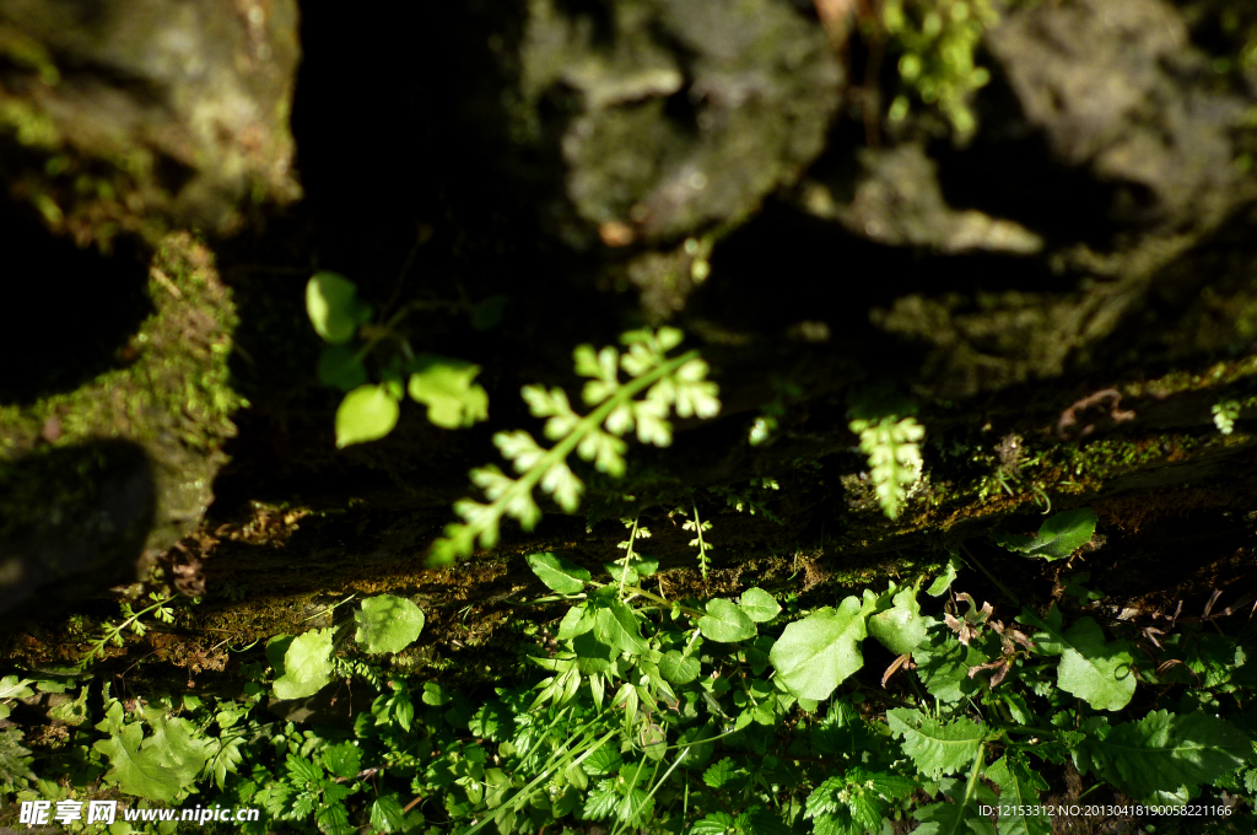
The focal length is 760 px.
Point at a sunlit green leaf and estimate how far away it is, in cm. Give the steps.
Position in the image: (821, 648)
Edge pixels: (786, 685), (861, 607)
Size in the image = √((861 - 786)² + (685 - 607)²) = 108 px
Actual size ≈ 3.4 cm
Depth = focal length · actual size / size in the image = 760 · 3.4 / 108 = 23.9 cm
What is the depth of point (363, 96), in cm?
13.6
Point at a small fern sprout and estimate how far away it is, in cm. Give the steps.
Position in the image: (583, 434)
Edge pixels: (430, 555), (696, 351)
Size in the image = √((696 - 430)² + (555 - 351)²) = 335 px
Actual size ≈ 6.2 cm
Depth = focal length · actual size / size in the image = 760 · 6.2 / 335 = 14.1 cm
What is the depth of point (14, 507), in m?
0.146
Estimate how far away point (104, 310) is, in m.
0.151
